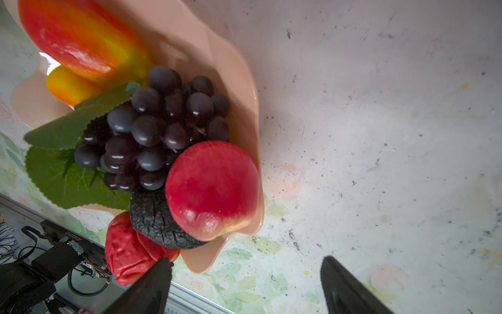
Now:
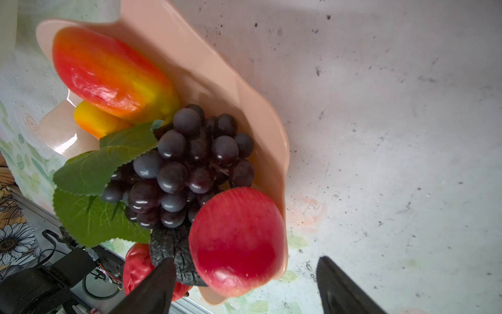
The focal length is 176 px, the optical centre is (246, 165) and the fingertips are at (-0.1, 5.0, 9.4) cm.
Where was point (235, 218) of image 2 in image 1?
[208, 160]
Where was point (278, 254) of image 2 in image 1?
[251, 195]
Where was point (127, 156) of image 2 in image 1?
[101, 111]
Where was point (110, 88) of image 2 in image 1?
[81, 45]
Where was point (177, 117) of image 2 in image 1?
[151, 73]
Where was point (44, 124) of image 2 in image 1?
[15, 96]
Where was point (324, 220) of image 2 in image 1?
[302, 185]
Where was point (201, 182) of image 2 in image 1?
[177, 137]
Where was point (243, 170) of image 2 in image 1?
[218, 126]
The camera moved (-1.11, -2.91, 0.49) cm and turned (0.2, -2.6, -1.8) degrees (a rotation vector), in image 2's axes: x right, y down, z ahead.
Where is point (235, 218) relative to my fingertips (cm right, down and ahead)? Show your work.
Same point in image 1: (208, 160)
Lens distortion: small
Without the rotation = (208, 160) rotated by (-0.2, 2.6, 1.8) degrees = (216, 160)
Parallax in y = 160 − 218 = -58 px
Pixels from centre = 160 − 165 = -5 px
Depth = (focal length × move down − pixels from centre × move ahead) ÷ parallax = (176 × (-2.91) − (-5) × 0.49) ÷ (-58) = (-512.16 − (-2.45)) ÷ (-58) = -509.71 ÷ (-58) = 8.8 cm
Right of the camera ≈ -0.5 cm
Down from the camera ≈ 2.5 cm
Offset = (right, down, depth) − fingertips = (-0.5, 2.5, 8.8) − (-0.1, 5.0, 9.4) = (-0.4, -2.5, -0.6) cm
Between the fingers? no
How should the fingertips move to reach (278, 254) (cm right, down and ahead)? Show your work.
Same point in image 1: (251, 195)
Lens distortion: small
Without the rotation = (251, 195) rotated by (-0.2, 2.6, 1.8) degrees = (258, 196)
Parallax in y = 196 − 254 = -58 px
Pixels from centre = 196 − 165 = 31 px
Depth = (focal length × move down − pixels from centre × move ahead) ÷ parallax = (176 × (-2.91) − 31 × 0.49) ÷ (-58) = (-512.16 − 15.19) ÷ (-58) = -527.35 ÷ (-58) = 9.1 cm
Right of the camera ≈ 1.7 cm
Down from the camera ≈ 4.3 cm
Offset = (right, down, depth) − fingertips = (1.7, 4.3, 9.1) − (-0.1, 5.0, 9.4) = (1.8, -0.7, -0.3) cm
Between the fingers? yes
